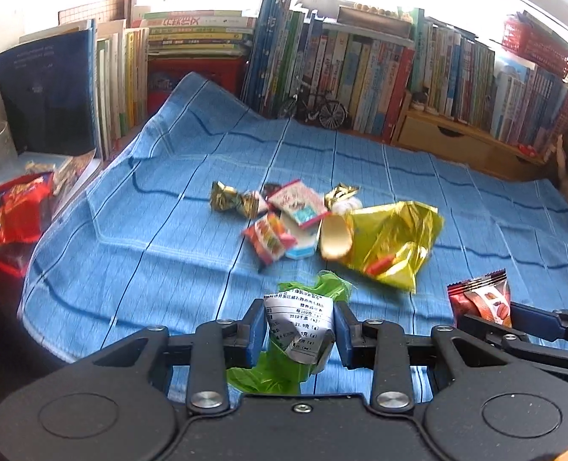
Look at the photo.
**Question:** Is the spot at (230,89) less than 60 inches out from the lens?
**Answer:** Yes.

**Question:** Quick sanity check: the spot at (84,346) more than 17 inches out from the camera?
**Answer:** No.

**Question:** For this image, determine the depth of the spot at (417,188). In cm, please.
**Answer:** 55.6

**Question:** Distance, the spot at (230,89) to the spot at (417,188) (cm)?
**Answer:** 44.1

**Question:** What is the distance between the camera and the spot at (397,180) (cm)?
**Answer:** 56.7

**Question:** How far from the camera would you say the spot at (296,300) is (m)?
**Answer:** 0.141

